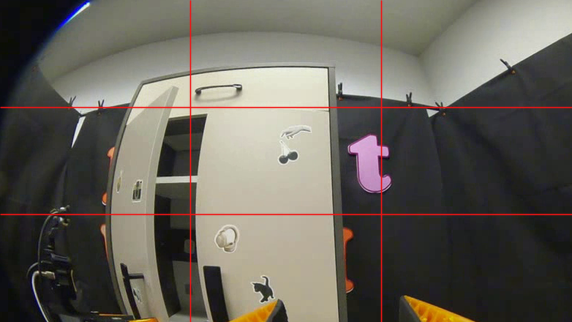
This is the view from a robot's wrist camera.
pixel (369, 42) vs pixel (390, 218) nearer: pixel (390, 218)
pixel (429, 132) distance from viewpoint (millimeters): 1018
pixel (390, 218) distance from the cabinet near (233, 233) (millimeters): 683
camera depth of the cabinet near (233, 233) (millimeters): 412
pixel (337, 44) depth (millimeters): 1959
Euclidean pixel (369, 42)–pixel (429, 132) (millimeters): 1595
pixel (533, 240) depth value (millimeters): 422
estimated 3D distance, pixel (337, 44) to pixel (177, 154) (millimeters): 1890
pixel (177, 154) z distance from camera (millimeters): 795
